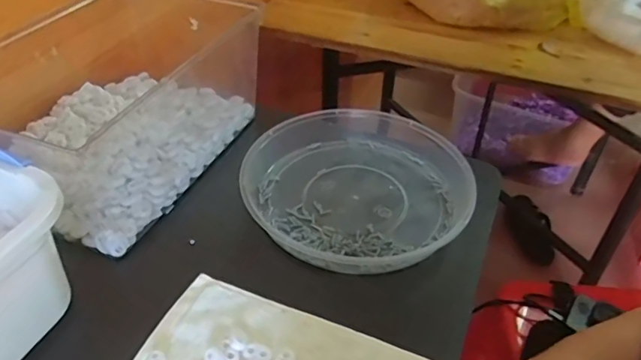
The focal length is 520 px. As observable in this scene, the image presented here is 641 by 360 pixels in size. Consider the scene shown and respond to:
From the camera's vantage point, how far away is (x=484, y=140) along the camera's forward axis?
1.964m

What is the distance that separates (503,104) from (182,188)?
142.6 cm

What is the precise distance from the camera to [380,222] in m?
0.533

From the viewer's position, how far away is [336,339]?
16.60 inches

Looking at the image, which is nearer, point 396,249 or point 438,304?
point 396,249

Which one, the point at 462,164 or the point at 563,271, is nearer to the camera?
the point at 462,164

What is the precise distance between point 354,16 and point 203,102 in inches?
18.12

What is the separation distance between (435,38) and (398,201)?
1.463 feet

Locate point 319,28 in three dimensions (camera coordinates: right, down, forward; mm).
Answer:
(-2, -279, 957)

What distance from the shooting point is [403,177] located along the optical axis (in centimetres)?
60.5

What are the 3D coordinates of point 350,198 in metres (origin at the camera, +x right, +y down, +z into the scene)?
(0.033, 0.020, 0.561)

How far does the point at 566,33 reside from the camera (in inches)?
37.35

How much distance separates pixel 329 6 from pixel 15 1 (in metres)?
0.640

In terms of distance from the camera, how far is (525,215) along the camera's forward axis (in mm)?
1408

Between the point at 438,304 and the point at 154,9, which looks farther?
the point at 438,304

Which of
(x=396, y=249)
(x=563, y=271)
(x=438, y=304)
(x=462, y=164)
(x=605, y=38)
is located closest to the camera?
(x=396, y=249)

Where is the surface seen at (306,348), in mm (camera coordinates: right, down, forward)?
(-11, 134, 414)

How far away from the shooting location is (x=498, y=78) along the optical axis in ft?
2.771

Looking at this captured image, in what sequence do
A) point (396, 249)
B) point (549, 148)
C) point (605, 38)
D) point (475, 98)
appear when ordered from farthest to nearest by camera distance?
point (475, 98) → point (549, 148) → point (605, 38) → point (396, 249)

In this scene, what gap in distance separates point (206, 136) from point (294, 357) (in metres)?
0.286

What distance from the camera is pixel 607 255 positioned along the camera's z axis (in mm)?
1147

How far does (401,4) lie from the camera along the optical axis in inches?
40.16

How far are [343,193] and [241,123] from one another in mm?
172
